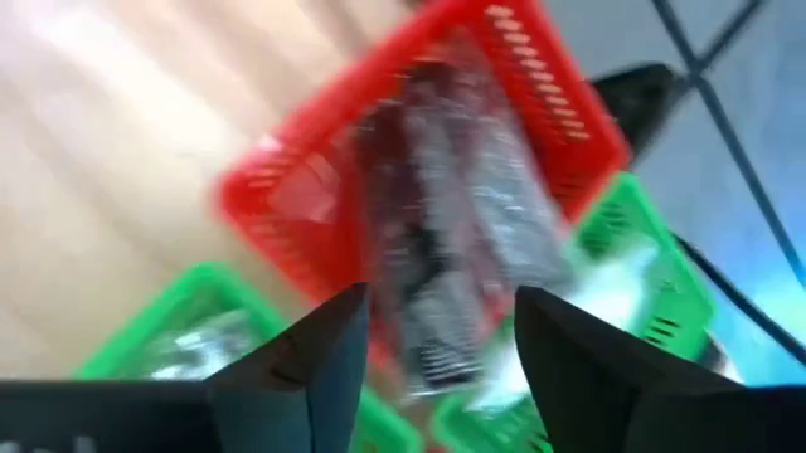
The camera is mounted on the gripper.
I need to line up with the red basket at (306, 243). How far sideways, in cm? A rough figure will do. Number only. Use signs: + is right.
-6
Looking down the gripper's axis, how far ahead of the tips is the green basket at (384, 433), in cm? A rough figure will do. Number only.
3
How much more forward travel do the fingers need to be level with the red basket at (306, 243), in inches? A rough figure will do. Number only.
3
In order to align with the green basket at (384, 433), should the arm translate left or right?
left
